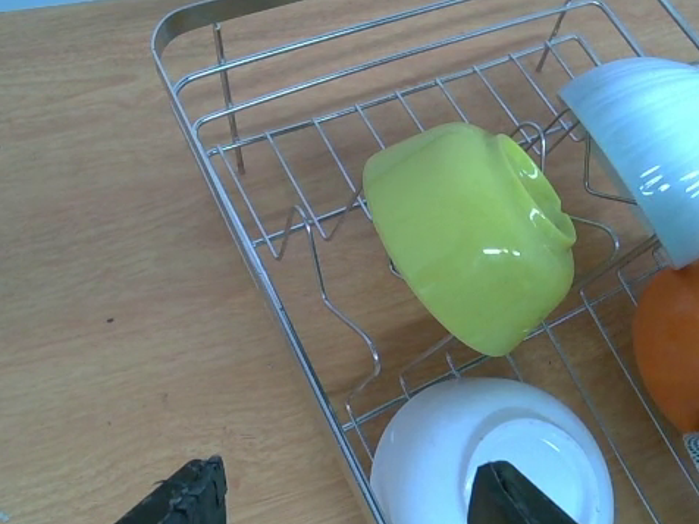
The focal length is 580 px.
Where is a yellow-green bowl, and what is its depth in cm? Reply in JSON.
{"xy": [472, 223], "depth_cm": 22.6}
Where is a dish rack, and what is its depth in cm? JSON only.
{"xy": [282, 124], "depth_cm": 37.2}
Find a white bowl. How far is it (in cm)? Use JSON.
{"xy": [677, 131], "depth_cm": 26.0}
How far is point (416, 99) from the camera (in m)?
0.40
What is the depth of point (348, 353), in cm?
32.5
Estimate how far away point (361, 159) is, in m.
0.37
